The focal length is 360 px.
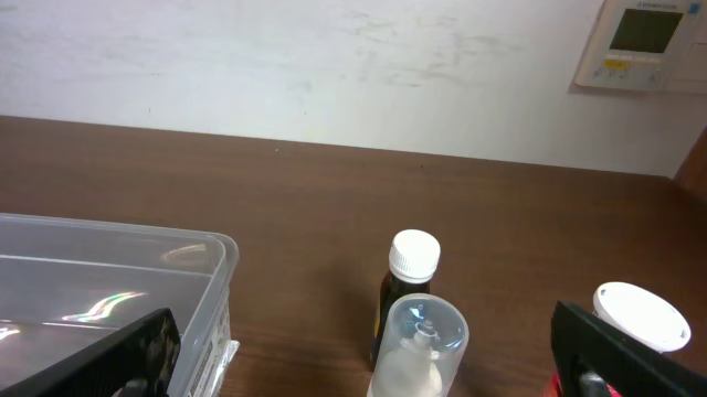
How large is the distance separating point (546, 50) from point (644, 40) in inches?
5.23

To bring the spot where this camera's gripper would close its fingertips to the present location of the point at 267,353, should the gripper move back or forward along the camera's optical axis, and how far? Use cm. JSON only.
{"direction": "forward", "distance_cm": 17.7}

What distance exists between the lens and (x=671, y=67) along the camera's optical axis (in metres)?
0.533

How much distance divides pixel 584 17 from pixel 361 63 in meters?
0.327

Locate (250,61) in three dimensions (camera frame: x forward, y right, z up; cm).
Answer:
(56.3, -15.8, 21.5)

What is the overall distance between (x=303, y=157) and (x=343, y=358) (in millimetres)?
365

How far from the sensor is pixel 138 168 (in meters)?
0.502

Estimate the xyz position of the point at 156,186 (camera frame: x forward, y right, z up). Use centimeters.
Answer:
(46.6, -25.3, 1.3)

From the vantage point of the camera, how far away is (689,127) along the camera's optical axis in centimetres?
58.5

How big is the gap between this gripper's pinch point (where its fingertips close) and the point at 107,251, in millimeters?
215

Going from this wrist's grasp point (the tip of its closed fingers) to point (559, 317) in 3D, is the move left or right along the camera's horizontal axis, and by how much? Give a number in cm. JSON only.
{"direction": "right", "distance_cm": 5.0}

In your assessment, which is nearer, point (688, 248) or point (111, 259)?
point (111, 259)

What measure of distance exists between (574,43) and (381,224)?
408 millimetres

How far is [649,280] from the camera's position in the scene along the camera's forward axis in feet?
1.257

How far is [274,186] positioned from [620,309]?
1.328ft

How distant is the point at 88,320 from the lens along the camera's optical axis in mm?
275

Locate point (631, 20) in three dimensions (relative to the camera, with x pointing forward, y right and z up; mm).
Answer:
(502, 398, 250)

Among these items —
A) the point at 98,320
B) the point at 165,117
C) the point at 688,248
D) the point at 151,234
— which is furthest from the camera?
the point at 165,117

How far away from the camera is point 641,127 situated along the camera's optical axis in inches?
23.16

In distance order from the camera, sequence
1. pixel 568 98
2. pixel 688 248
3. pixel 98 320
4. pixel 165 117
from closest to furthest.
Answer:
pixel 98 320
pixel 688 248
pixel 568 98
pixel 165 117

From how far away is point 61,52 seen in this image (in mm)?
564

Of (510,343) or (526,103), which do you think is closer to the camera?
(510,343)

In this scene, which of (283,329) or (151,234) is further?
(283,329)

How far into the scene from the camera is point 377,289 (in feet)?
1.111

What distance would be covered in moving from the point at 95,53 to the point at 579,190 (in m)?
0.793

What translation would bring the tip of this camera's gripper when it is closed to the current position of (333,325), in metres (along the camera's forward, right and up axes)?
(0.204, -0.014, -0.073)

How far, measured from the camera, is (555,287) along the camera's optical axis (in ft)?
1.188
